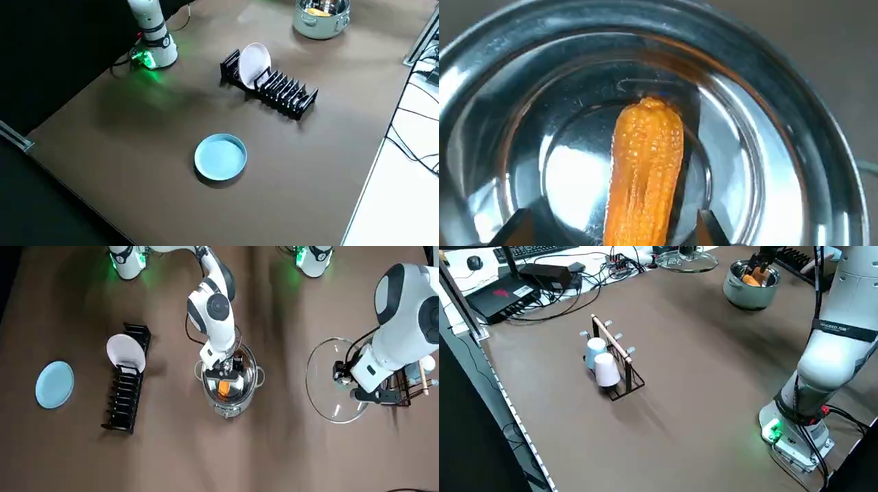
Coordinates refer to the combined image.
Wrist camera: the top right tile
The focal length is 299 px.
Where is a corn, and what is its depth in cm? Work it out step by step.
Pixel: (642, 178)
Edge pixels: (610, 189), (674, 196)
Apparent span = √((674 - 610)² + (196 - 189)²) = 64 px
Real span ≈ 4.2 cm
Distance = focal length · real span / apparent span = 299 · 4.2 / 64 = 19.6 cm
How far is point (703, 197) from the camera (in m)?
0.223
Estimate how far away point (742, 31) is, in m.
0.151
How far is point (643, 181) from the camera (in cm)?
18.4
